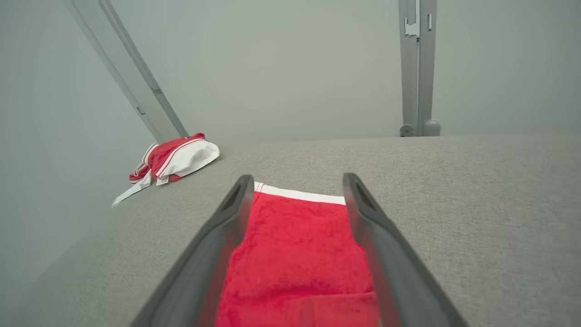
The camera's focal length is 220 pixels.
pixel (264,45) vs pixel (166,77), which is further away pixel (166,77)
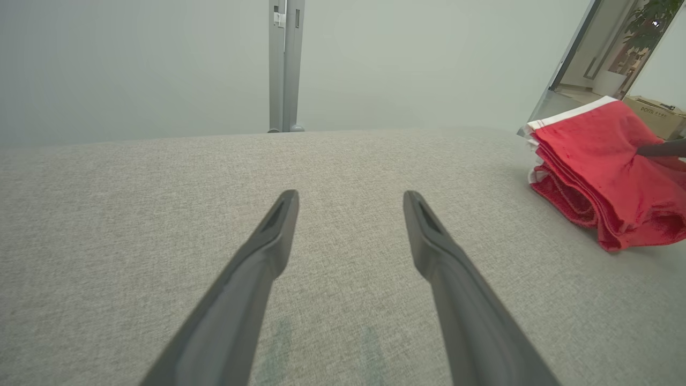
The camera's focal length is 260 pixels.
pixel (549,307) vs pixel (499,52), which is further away pixel (499,52)
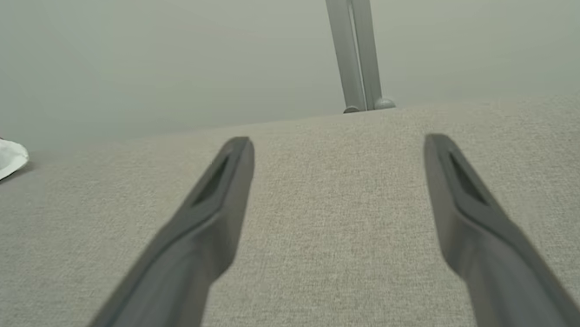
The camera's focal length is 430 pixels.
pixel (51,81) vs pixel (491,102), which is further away pixel (51,81)
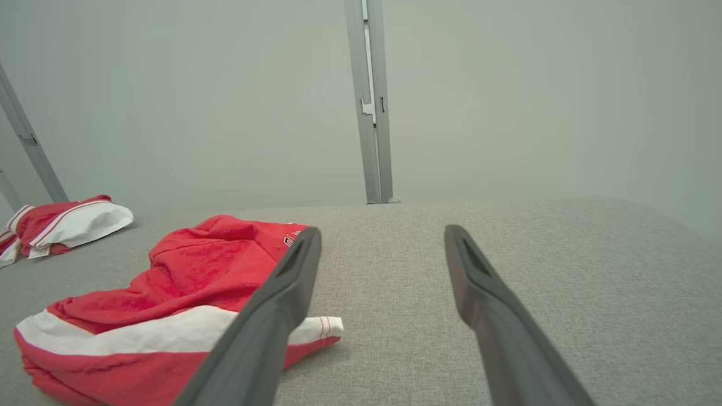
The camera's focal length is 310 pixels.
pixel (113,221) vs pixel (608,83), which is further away pixel (608,83)
